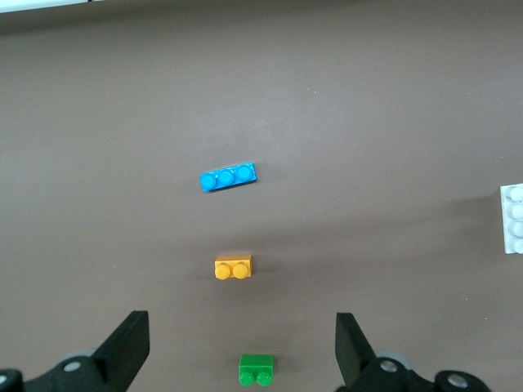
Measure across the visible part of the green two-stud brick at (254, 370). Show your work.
Physical span ≈ 6.3 cm
Opposite edges: (239, 370), (273, 370)
Span in pixels = 273 − 239 = 34 px
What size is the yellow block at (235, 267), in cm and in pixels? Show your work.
Physical span ≈ 6.3 cm
Opposite edges: (215, 267), (251, 267)
Span in pixels = 251 − 215 = 36 px
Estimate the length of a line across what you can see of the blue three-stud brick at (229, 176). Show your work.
Physical span ≈ 9.4 cm
Opposite edges: (200, 183), (254, 171)
Span in pixels = √((254 − 200)² + (183 − 171)²) = 55 px
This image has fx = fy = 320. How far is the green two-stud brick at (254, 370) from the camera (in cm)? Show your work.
Depth = focal length × physical span / span in pixels = 320 × 6.3 / 34 = 59.3 cm
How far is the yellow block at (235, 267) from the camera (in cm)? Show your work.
Depth = focal length × physical span / span in pixels = 320 × 6.3 / 36 = 56.0 cm
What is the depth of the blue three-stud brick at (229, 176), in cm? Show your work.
Depth = focal length × physical span / span in pixels = 320 × 9.4 / 55 = 54.7 cm
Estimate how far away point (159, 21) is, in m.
0.56
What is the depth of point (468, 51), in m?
0.55
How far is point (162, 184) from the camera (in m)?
0.59
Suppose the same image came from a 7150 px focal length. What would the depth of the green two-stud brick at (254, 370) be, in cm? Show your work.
Depth = focal length × physical span / span in pixels = 7150 × 6.3 / 34 = 1324.9 cm
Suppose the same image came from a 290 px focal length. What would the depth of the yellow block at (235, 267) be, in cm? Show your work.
Depth = focal length × physical span / span in pixels = 290 × 6.3 / 36 = 50.8 cm
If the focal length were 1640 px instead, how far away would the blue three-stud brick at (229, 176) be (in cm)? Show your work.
Depth = focal length × physical span / span in pixels = 1640 × 9.4 / 55 = 280.3 cm
